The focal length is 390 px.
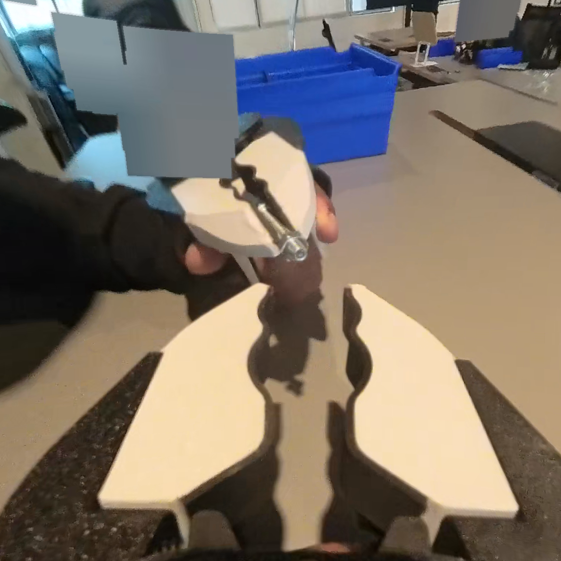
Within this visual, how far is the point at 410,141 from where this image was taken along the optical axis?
1.799 feet

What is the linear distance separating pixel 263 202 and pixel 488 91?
0.738 meters

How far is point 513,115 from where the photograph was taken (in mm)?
587

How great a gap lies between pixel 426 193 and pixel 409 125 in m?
0.240

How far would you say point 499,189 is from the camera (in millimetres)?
406

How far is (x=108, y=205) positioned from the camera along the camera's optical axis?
1.095 feet

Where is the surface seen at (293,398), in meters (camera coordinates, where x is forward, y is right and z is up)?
(0.227, 0.009, -0.071)

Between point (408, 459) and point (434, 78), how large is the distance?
3585 mm

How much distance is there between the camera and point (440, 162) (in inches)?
18.90

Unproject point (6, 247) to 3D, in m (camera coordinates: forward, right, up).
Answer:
(0.326, -0.212, 0.024)

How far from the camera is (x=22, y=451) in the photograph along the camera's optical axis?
22.4 cm

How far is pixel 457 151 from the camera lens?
49.9cm

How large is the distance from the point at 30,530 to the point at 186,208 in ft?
0.483

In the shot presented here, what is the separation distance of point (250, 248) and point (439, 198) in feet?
1.030

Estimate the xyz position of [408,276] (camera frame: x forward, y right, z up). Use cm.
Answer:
(30.6, 10.5, 0.2)

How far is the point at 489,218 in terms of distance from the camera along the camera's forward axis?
0.361 meters

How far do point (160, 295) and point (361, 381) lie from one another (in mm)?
263

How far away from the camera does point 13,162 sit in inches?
13.56
